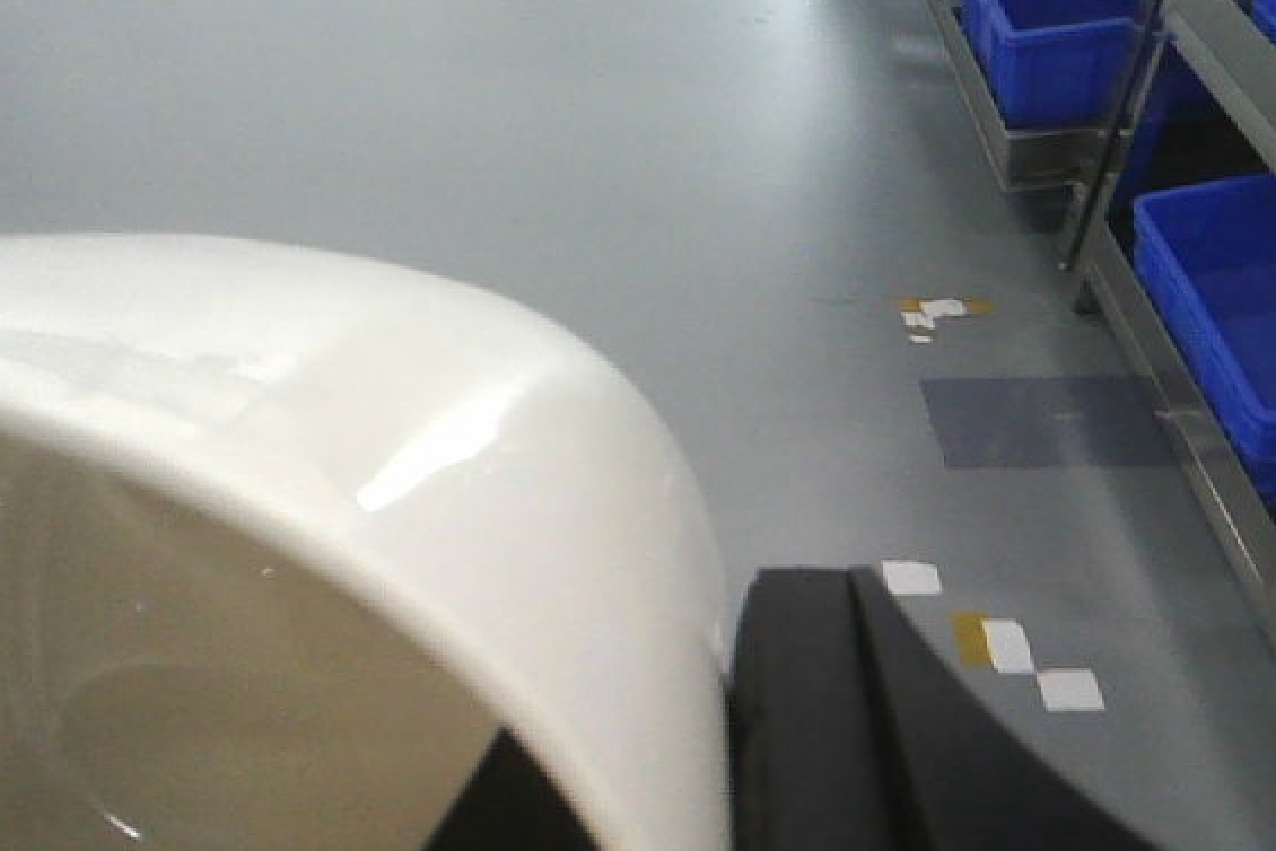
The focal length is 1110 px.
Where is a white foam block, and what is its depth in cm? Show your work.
Location: (1071, 689)
Endpoints: (1042, 689), (1098, 689)
Span in pixels = 1098 − 1042 = 56 px
Real span ≈ 6.2 cm
Depth = focal length × real span / span in pixels = 1110 × 6.2 / 56 = 122.9 cm
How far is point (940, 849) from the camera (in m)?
0.071
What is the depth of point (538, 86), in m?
2.124
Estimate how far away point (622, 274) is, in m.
1.721
